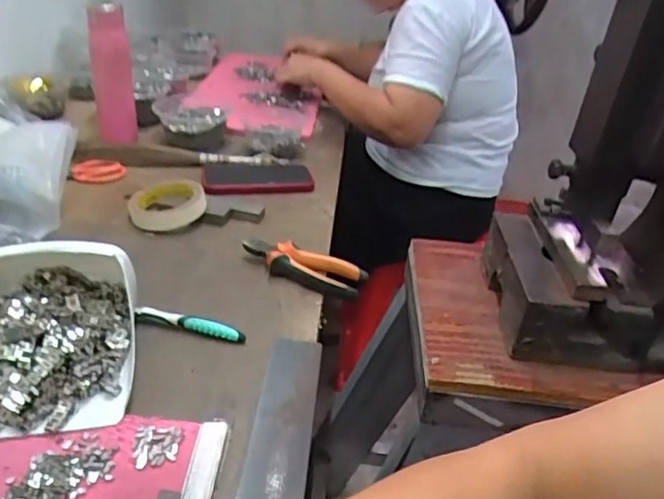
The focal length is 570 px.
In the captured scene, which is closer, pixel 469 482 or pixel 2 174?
pixel 469 482

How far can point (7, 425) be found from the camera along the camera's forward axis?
425 mm

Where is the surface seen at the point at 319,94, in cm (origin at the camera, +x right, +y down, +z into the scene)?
(-2.9, -33.7, 125.9)

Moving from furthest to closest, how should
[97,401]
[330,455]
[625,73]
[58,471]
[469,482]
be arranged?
1. [330,455]
2. [625,73]
3. [97,401]
4. [58,471]
5. [469,482]

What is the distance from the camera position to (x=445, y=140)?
118.7 cm

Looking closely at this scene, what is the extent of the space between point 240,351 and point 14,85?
743mm

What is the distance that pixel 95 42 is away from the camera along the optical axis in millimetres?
909

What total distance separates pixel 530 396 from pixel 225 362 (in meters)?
0.32

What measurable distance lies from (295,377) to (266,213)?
0.33m

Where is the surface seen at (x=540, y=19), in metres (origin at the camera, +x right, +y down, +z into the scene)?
(0.585, -0.644, 1.646)

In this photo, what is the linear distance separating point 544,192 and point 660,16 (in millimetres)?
1932

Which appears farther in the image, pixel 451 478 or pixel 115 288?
pixel 115 288

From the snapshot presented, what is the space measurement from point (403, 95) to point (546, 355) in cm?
68.6

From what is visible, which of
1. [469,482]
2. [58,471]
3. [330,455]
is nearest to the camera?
[469,482]

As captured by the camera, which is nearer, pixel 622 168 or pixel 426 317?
pixel 622 168

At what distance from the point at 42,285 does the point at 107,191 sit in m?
0.34

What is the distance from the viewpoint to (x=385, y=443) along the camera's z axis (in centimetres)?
110.7

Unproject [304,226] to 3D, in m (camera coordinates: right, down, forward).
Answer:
(-0.040, -0.032, 0.810)

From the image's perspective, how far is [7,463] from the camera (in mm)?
404

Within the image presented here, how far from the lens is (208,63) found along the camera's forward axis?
146.5 cm

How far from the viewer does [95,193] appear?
82.3cm

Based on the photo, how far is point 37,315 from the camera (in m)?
0.48

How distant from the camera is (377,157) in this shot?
130.7cm
